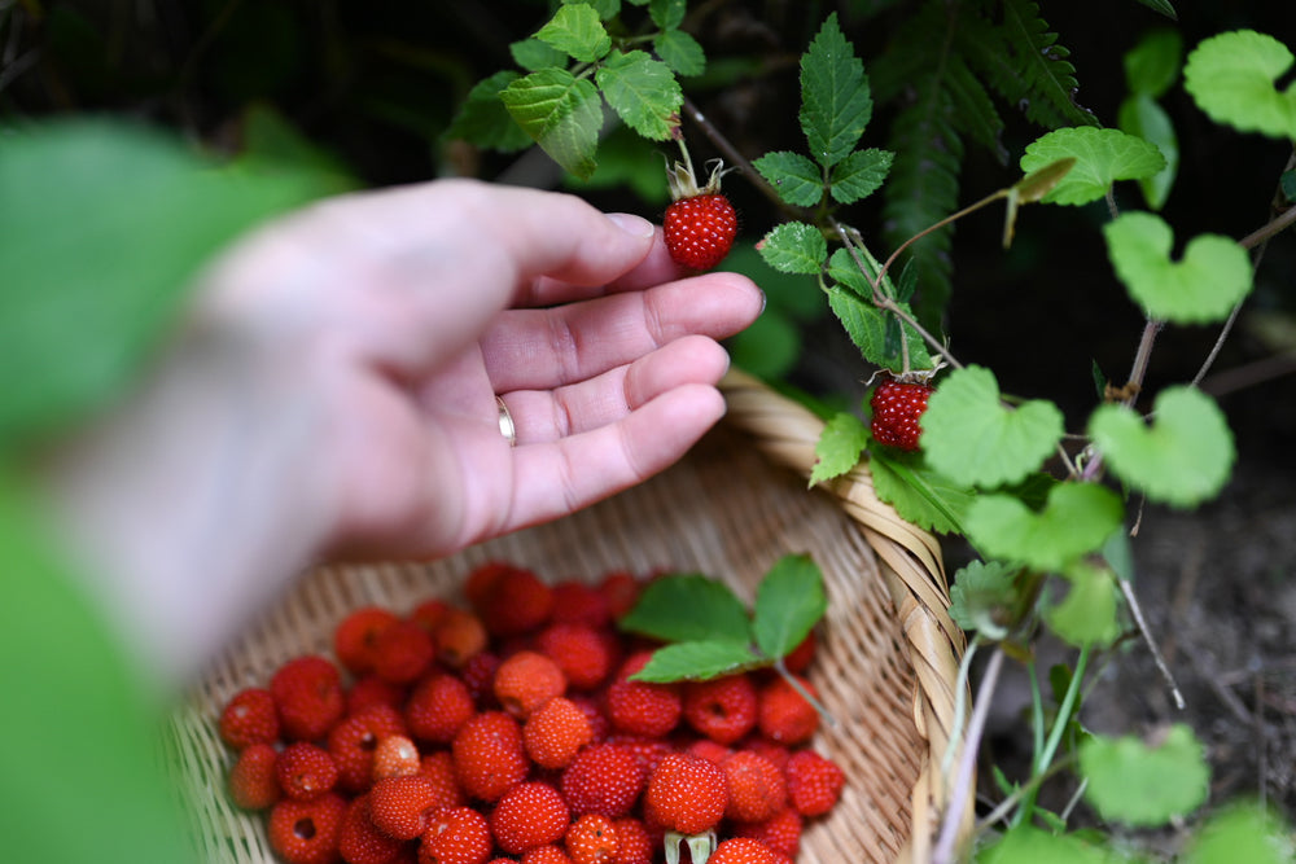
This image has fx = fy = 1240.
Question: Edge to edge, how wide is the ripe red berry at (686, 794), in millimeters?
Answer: 20 millimeters.

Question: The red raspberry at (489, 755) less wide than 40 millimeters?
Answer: Yes.

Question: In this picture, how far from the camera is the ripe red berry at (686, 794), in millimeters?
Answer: 302 millimeters.

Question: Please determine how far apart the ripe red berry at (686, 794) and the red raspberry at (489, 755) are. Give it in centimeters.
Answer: 5.3 centimeters.

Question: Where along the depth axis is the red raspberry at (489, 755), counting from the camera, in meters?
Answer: 0.318 meters.

